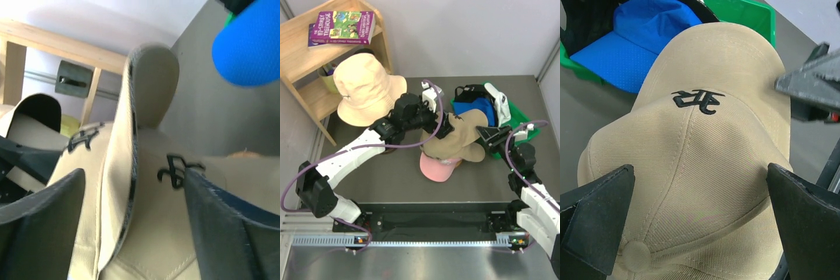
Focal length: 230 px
Now find how far the khaki cap at [701, 157] is from the spot at pixel [698, 208]. Round it.
=> 3cm.
What's the depth to the khaki cap at [701, 157]? Round it.
=> 15cm.
How far does the camera sit from the spot at pixel [721, 238]? Round it.
=> 15cm.
Please estimate how far the spot at pixel [603, 214] lies from the spot at pixel [816, 78]. Round it.
=> 20cm.
